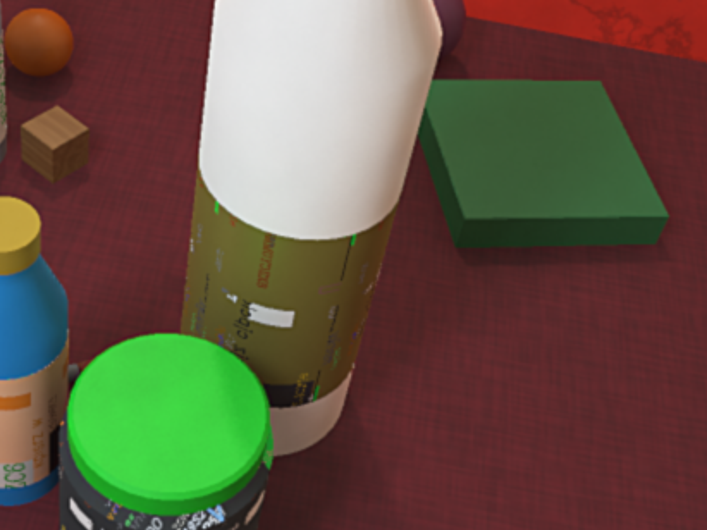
Q1. Depth ordering question: the jar at (162, 482) in front of the point at (453, 97) relative to the camera?
A1. yep

Q2. What's the depth to the ball at (38, 42)? Roughly is fine.
A2. Depth: 73 cm.

Q3. Tell me the distance between the camera and the cube at (55, 143). Roughly is fine.
A3. It's roughly 69 cm from the lens.

Q4. How far off is the point at (338, 393) from whoever took this picture? Roughly is fine.
A4. 59 cm from the camera.

Q5. How far into the scene is the point at (632, 167), counting from the camera? Roughly is fine.
A5. Maybe 76 cm.

